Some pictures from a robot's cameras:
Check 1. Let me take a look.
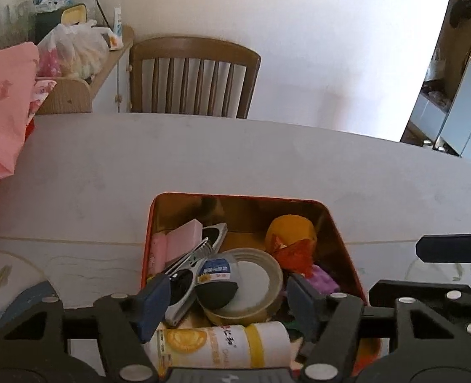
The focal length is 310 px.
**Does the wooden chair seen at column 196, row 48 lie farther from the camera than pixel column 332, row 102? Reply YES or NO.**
NO.

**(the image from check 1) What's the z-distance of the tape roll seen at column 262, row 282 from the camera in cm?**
26.2 cm.

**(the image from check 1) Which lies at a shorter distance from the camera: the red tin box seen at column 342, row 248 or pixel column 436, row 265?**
The red tin box seen at column 342, row 248.

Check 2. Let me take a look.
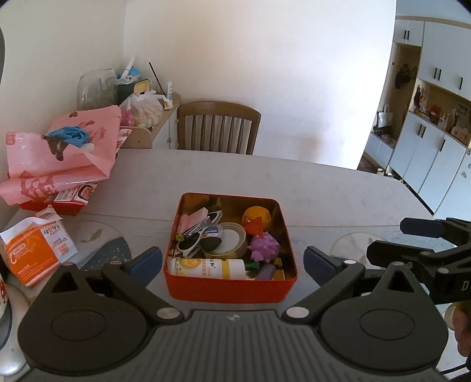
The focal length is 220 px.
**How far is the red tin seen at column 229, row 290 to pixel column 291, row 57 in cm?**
122.6 cm.

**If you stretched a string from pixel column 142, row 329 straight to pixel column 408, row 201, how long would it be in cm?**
85.7 cm.

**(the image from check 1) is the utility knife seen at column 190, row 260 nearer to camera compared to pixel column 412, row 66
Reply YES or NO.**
YES.

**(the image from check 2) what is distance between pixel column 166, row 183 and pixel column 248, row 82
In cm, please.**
88.6 cm.

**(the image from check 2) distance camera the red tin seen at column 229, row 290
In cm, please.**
28.1 cm.

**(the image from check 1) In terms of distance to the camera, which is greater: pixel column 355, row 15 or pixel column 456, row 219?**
Pixel column 355, row 15.

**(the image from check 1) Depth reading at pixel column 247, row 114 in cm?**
117.1 cm.

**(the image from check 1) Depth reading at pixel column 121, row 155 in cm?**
45.5 cm.

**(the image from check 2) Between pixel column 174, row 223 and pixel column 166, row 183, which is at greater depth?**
Pixel column 166, row 183.

